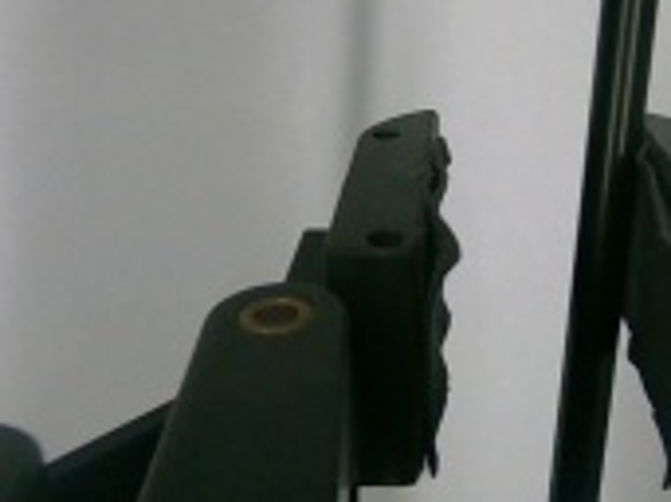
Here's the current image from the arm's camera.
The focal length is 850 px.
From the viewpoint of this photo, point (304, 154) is 19.4 centimetres away.
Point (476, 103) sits 18.8 centimetres from the camera.
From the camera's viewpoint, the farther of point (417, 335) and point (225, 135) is point (225, 135).
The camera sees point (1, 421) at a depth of 20.5 centimetres.
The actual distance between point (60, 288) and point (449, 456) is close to 9.5 centimetres.
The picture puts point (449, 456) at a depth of 19.2 centimetres.
